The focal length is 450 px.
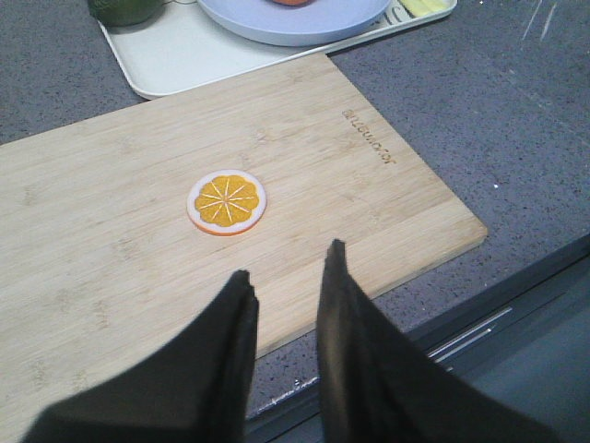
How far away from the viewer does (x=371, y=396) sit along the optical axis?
0.247ft

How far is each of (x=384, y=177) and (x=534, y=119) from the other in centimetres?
16.1

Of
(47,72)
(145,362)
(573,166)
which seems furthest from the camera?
(47,72)

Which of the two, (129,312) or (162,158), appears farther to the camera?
(162,158)

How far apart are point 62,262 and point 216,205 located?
0.349 feet

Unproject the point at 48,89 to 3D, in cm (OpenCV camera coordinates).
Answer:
(-23.0, -10.4, 42.4)

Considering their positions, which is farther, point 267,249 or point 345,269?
point 267,249

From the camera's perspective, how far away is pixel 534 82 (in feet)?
1.44

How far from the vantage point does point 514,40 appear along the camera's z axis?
482 millimetres

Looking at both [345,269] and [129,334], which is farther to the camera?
[129,334]

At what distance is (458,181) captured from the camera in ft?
1.19

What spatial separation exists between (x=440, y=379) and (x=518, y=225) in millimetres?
300

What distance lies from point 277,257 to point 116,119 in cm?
18.8

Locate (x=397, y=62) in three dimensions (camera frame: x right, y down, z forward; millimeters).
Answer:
(103, -139, 457)

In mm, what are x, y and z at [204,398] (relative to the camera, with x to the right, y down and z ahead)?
(-13, 28, 64)

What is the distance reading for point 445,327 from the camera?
12.51 inches

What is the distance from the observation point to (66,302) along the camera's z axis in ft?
0.93

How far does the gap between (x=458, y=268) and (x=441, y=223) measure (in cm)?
3.3

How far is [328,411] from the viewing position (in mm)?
103

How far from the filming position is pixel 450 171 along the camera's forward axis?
36.8 centimetres

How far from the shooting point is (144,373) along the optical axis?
0.233ft

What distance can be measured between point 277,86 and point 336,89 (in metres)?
0.05

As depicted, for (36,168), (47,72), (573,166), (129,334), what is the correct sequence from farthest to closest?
(47,72) > (573,166) > (36,168) > (129,334)
